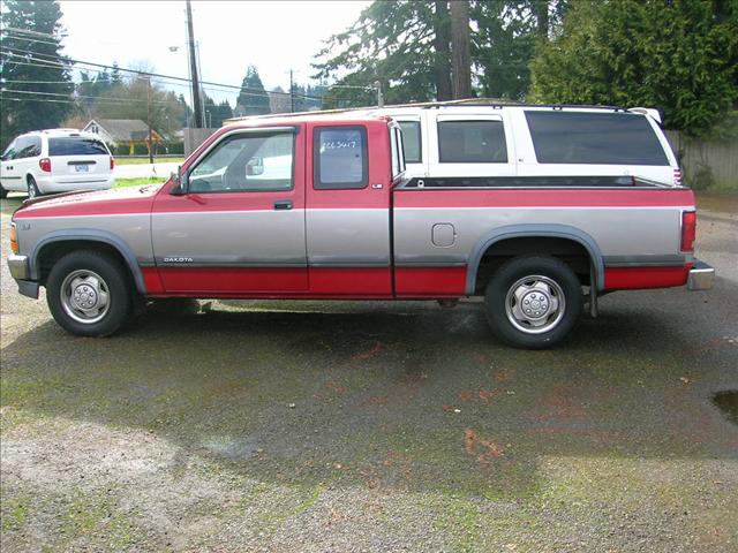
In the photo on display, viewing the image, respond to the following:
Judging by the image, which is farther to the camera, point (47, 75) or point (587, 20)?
point (47, 75)

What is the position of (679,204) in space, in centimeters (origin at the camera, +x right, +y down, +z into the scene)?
(232, -54, 519)

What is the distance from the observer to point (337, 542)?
308 cm

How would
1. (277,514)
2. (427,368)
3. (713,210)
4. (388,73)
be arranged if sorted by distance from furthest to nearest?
(388,73) > (713,210) > (427,368) > (277,514)

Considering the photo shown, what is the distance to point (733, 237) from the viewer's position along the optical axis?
11.0m

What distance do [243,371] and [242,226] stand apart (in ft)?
3.81

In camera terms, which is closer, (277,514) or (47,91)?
(277,514)

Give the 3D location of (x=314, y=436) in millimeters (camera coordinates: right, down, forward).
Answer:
(-325, 949, 4137)

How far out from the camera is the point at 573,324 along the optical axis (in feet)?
18.0

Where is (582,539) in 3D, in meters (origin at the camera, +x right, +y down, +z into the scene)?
(0.94, 1.16, 3.05)

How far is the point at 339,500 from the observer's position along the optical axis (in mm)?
3418

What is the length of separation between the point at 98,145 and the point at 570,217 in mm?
14834

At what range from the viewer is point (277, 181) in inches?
220

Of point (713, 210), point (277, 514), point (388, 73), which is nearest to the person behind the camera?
point (277, 514)

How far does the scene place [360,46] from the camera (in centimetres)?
3216

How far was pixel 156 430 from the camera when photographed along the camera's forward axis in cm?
424

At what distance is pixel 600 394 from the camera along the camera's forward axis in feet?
15.3

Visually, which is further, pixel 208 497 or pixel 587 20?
pixel 587 20

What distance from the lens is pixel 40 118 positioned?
67562 mm

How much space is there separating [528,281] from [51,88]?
71.1m

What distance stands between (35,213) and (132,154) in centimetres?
7780

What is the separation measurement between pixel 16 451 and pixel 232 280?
2.14 metres

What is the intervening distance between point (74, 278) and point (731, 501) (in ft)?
17.0
